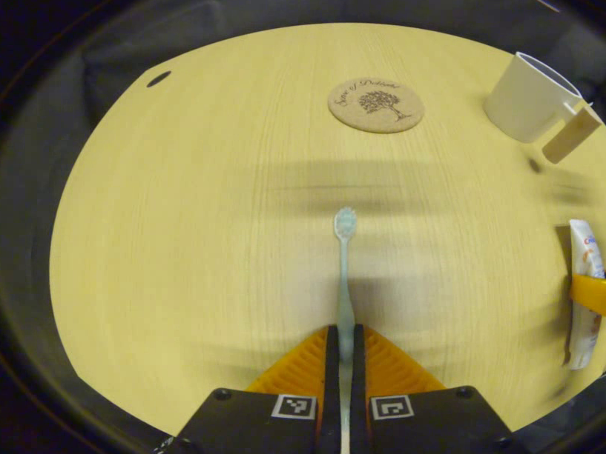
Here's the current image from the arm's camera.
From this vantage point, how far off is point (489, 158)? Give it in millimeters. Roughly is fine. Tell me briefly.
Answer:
About 163 mm from the camera.
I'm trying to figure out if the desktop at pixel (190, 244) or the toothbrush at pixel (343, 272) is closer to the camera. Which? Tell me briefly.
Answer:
The toothbrush, it seems.
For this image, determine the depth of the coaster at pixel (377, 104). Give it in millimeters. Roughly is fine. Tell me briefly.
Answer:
It's about 198 mm away.
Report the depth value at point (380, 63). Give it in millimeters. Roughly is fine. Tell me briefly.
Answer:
Looks like 228 mm.
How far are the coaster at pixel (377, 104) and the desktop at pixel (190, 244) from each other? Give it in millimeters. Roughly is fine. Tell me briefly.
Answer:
It's about 223 mm.
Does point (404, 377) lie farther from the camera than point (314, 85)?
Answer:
Nope.
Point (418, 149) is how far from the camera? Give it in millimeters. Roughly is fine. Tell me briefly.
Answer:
Depth: 176 mm.
